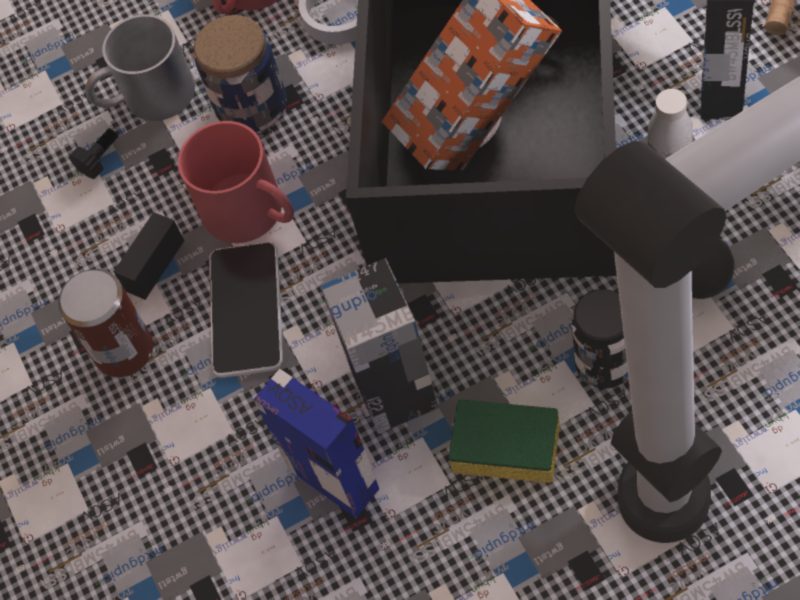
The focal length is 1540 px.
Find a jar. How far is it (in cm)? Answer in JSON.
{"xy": [599, 339], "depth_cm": 144.6}
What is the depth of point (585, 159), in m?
1.668
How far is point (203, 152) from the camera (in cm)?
166.3
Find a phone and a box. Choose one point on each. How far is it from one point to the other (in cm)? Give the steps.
Phone: at (245, 310), depth: about 162.7 cm
Box: at (469, 80), depth: about 155.3 cm
Gap in the image plane: about 33.0 cm
Depth gap = 162.7 - 155.3 = 7.4 cm
Distance = sqrt(gap in the image plane^2 + depth gap^2) = sqrt(33.0^2 + 7.4^2) = 33.8 cm
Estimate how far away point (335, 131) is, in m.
1.735
